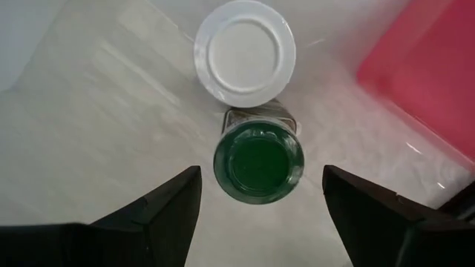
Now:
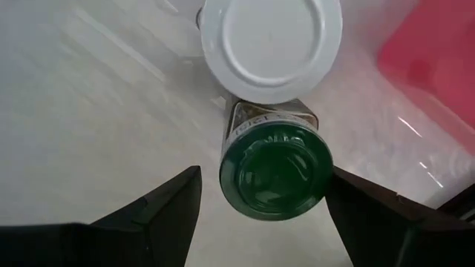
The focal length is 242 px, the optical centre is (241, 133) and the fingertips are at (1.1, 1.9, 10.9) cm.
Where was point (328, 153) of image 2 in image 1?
[299, 146]
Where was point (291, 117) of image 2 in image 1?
[268, 118]
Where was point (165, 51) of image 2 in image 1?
[174, 73]
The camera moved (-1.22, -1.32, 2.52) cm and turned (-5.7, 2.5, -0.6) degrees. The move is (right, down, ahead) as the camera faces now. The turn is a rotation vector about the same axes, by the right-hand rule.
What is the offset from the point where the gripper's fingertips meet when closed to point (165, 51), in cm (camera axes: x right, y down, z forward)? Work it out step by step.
In image 1: (174, 73)
Lens distortion: small
With the camera's turn undone = (174, 73) rotated by (5.7, -2.5, 0.6) degrees = (161, 45)
Shift in y = 45 - 51 = -6 px, too small to triangulate
Depth by eye ≈ 17.9 cm
Right of the camera = (x - centre x) * depth / focal length = (165 - 241) * 17.9 / 242 = -5.6 cm
Down from the camera = (y - centre y) * depth / focal length = (51 - 133) * 17.9 / 242 = -6.1 cm
Offset = (right, down, depth) - fingertips = (-5.6, -6.1, 17.9) - (1.1, 1.9, 10.9) = (-6.7, -8.0, 7.0) cm
Would the fingertips close on that exact spot? no
